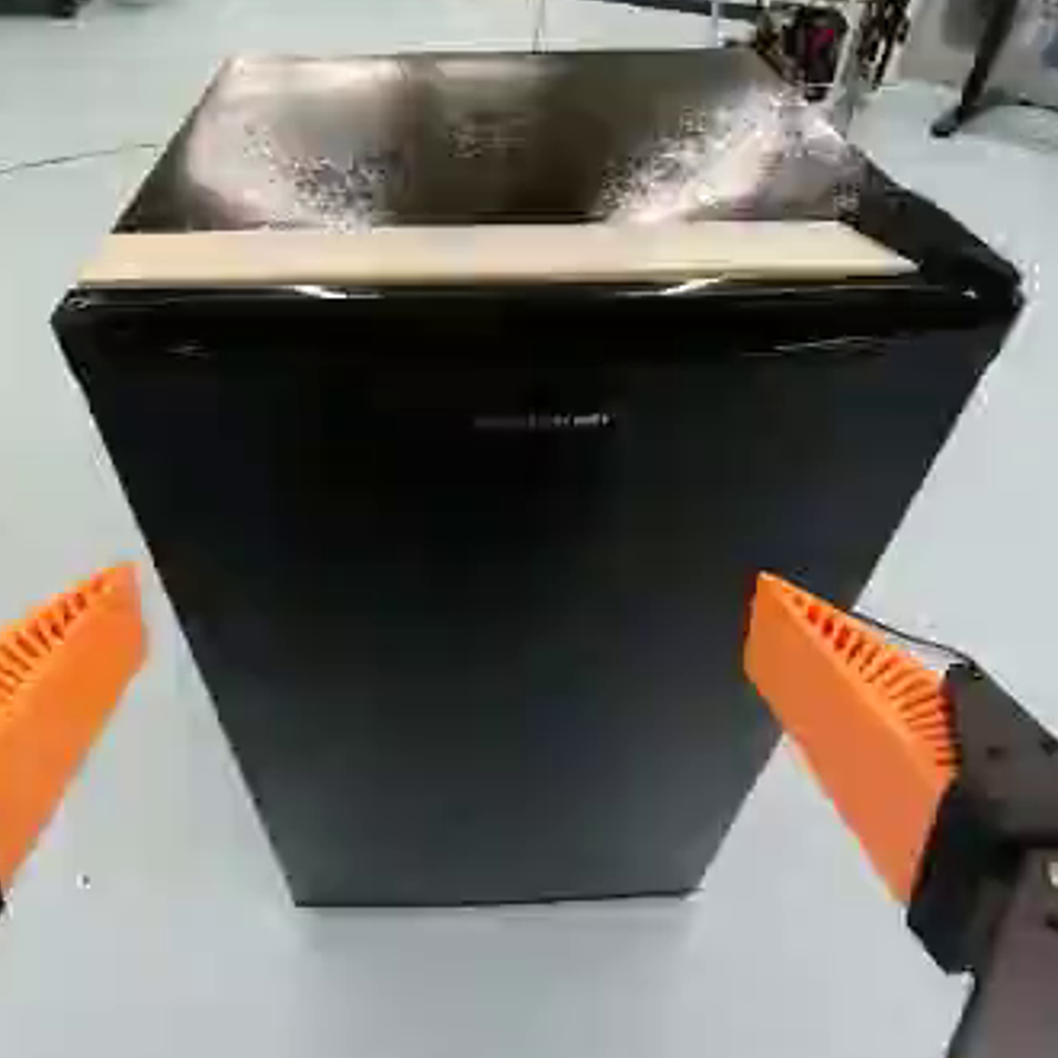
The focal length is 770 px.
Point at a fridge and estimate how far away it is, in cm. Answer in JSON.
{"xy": [469, 485], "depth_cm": 44.4}
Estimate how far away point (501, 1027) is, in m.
0.810
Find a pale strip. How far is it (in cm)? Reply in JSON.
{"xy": [488, 258], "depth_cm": 41.0}
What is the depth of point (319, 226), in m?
0.441
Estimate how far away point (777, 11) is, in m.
2.708
